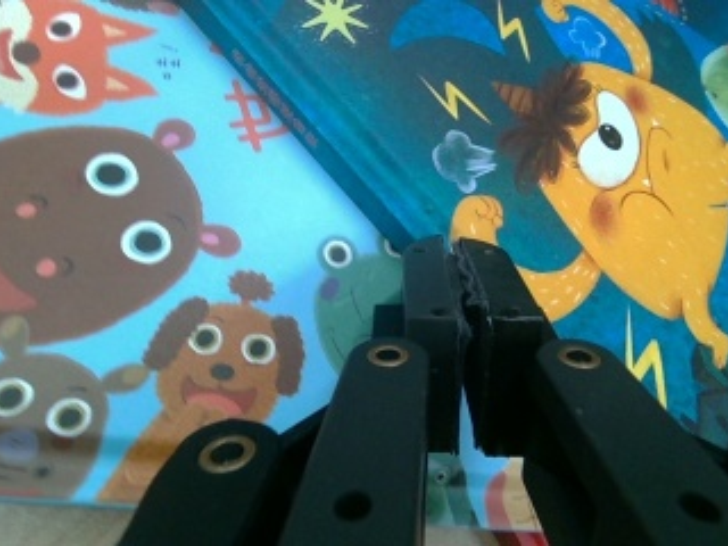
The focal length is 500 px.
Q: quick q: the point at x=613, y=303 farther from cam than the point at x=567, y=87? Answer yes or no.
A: no
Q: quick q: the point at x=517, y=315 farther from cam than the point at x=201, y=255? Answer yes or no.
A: no
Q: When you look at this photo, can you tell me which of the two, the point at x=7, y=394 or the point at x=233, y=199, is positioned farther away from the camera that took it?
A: The point at x=233, y=199 is further.
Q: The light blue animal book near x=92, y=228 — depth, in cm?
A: That's 9.8 cm.
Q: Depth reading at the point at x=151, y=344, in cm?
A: Its depth is about 9.4 cm.
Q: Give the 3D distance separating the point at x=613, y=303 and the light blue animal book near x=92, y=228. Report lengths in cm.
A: My estimate is 11.6 cm.
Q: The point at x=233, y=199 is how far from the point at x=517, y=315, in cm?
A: 6.6 cm or so.
